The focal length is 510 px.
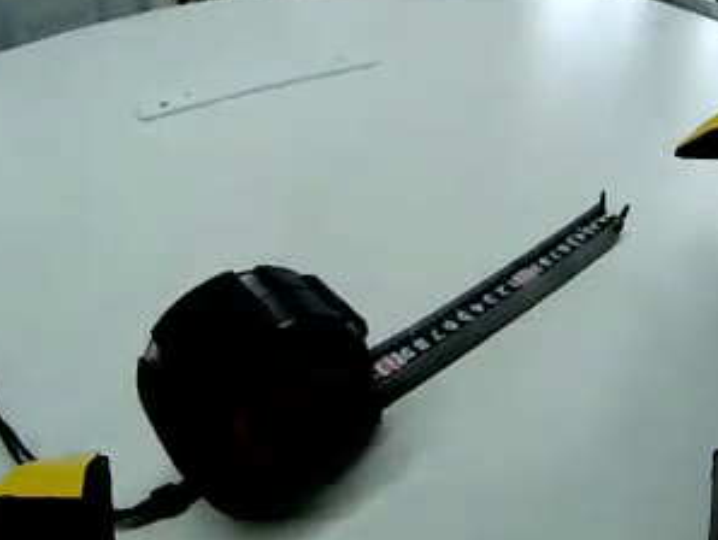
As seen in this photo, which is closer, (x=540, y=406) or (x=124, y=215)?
(x=540, y=406)

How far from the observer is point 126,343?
25.8 centimetres

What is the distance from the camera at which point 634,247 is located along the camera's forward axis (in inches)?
11.81

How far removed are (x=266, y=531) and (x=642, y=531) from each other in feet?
0.491

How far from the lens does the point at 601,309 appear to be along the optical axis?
26.2 centimetres

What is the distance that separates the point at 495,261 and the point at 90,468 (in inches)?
9.85

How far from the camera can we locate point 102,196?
0.367 metres

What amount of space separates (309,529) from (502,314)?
0.475ft

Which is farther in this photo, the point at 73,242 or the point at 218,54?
the point at 218,54

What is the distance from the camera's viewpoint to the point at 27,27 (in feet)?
3.230

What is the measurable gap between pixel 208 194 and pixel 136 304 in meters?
0.115

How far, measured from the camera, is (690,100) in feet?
1.665

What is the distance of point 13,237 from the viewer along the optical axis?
329mm

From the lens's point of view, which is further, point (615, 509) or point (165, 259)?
point (165, 259)

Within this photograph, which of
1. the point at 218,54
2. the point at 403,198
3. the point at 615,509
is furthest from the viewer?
the point at 218,54

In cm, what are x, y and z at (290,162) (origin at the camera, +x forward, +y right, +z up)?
(39.3, -5.5, 8.2)

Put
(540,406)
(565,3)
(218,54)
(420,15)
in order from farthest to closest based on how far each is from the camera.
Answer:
(565,3) → (420,15) → (218,54) → (540,406)

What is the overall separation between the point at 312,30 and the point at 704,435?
70.7cm

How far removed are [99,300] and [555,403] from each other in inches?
10.14

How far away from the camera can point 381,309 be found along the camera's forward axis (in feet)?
0.894

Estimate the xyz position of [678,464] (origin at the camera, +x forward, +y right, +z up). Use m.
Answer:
(0.185, 0.137, -0.093)

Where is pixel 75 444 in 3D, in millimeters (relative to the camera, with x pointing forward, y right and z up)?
(209, -138, -86)

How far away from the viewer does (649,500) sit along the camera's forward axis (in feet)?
0.576
